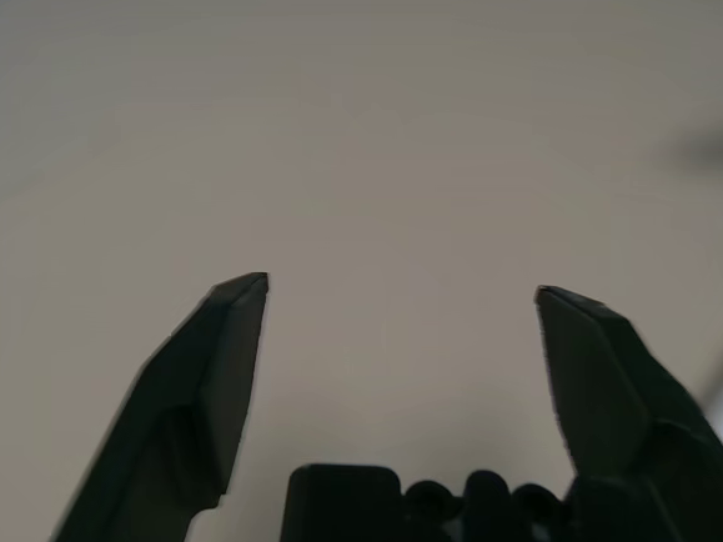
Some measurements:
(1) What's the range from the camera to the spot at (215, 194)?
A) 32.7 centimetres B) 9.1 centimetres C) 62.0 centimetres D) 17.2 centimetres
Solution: A) 32.7 centimetres
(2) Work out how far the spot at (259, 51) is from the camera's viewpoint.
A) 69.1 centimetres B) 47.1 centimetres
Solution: B) 47.1 centimetres
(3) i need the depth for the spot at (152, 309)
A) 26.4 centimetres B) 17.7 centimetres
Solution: A) 26.4 centimetres
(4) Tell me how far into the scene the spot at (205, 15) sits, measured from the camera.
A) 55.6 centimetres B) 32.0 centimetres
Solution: A) 55.6 centimetres
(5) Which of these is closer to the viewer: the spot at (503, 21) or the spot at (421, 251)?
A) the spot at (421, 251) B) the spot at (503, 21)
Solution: A) the spot at (421, 251)
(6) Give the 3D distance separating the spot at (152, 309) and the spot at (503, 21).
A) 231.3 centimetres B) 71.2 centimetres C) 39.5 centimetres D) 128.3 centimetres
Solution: C) 39.5 centimetres
